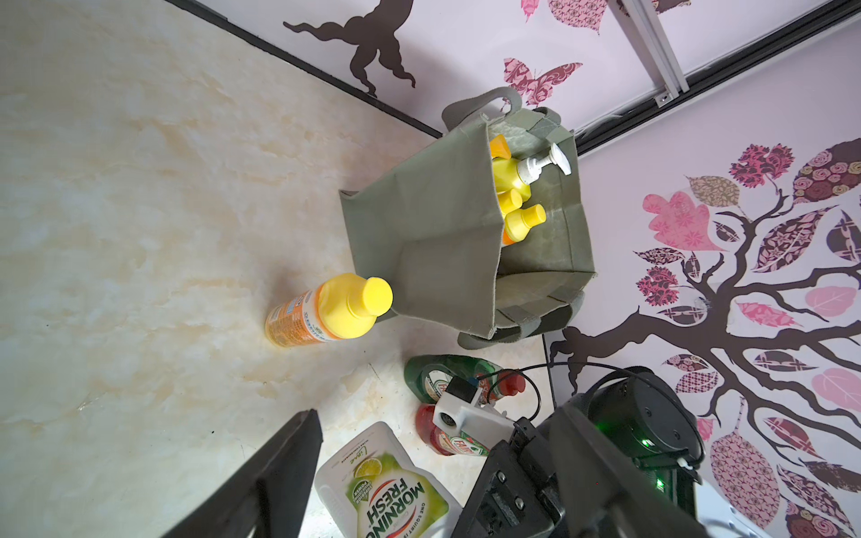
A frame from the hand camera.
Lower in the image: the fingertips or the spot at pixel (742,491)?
the spot at pixel (742,491)
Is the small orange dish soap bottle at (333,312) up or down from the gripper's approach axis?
down
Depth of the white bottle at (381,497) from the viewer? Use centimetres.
26.4 cm
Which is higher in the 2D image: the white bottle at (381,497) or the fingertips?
the fingertips
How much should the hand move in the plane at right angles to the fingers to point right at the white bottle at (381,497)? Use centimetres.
4.6 cm to the left / 20.7 cm down
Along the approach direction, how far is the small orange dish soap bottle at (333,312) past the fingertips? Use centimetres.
13.8 cm
